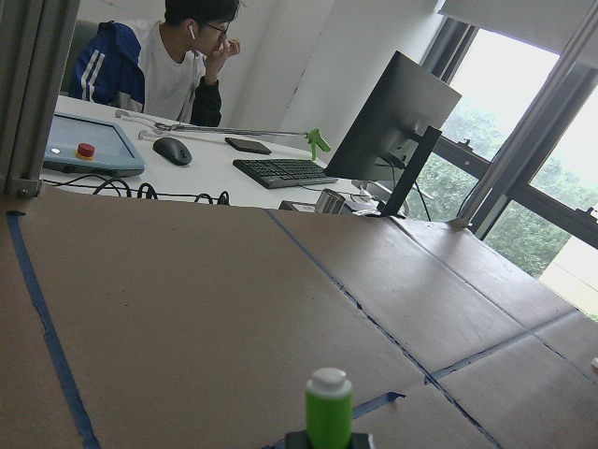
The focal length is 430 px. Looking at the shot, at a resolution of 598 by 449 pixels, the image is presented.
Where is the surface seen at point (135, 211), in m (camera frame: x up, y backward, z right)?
(0.020, -0.586, -0.222)

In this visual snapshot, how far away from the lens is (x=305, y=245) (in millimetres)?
733

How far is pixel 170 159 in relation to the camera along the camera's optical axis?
106.3 cm

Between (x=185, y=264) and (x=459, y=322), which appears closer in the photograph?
(x=185, y=264)

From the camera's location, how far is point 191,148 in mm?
1208

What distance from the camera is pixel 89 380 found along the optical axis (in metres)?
0.34

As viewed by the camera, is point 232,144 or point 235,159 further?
point 232,144

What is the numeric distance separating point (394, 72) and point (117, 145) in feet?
2.06

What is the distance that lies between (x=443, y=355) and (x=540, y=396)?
0.540 ft

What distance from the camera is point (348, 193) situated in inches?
59.57

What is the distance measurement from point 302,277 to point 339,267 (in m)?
0.10

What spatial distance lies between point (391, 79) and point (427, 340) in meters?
0.61

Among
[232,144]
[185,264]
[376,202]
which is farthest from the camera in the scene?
[376,202]

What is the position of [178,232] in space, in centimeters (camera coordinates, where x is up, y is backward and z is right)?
(-0.7, -58.8, -16.3)

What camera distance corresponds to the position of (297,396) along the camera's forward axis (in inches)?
16.60

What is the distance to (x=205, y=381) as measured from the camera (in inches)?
15.25

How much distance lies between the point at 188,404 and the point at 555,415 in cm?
52.3

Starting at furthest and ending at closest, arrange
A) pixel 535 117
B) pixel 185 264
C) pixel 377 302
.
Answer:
pixel 535 117, pixel 377 302, pixel 185 264

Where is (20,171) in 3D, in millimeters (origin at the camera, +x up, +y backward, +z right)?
(61, -476, -307)

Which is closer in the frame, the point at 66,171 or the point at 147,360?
the point at 147,360

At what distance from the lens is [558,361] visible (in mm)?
775

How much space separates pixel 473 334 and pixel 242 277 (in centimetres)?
40.8

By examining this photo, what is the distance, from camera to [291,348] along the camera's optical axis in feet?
1.57
